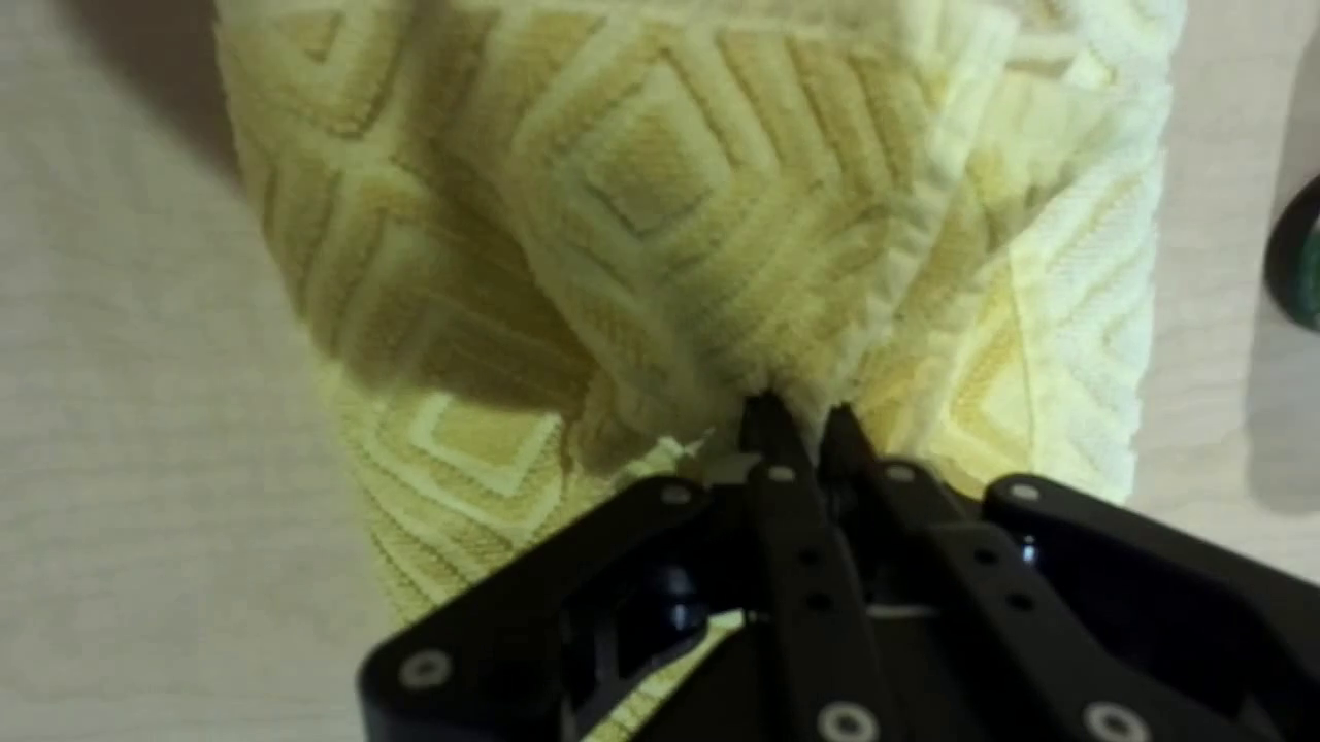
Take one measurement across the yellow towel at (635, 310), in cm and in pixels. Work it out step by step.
Real span: about 18.3 cm
Edge pixels: (295, 310), (1153, 310)
Apparent span = 1153 - 295 = 858 px
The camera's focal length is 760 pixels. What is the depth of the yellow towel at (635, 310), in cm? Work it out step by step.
Distance from the camera = focal length * real span / apparent span = 760 * 18.3 / 858 = 16.2 cm
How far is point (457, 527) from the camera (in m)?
0.167
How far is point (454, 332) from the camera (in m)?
0.157
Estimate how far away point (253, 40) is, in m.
0.139
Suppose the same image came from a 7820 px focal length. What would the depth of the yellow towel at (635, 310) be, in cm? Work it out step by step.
Distance from the camera = focal length * real span / apparent span = 7820 * 18.3 / 858 = 166.8 cm
